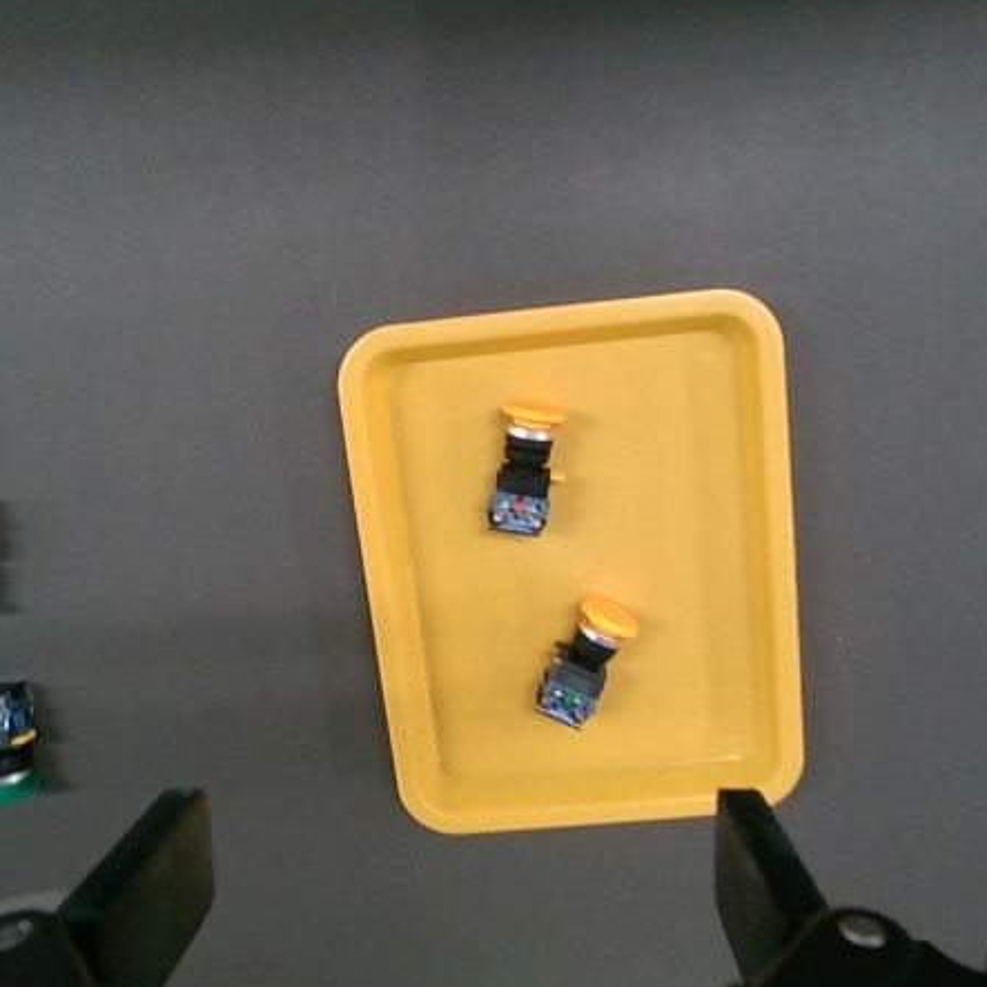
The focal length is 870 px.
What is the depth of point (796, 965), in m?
0.099
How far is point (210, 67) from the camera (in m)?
0.517
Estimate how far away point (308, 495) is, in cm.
56.7
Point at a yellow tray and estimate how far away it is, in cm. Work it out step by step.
Pixel: (671, 511)
Edge pixels: (554, 309), (607, 821)
Size in the image = sqrt((607 - 554)^2 + (821 - 309)^2) = 515 px
Physical size: about 33.3 cm
Depth = focal length * physical size / size in the image = 870 * 33.3 / 515 = 56.3 cm
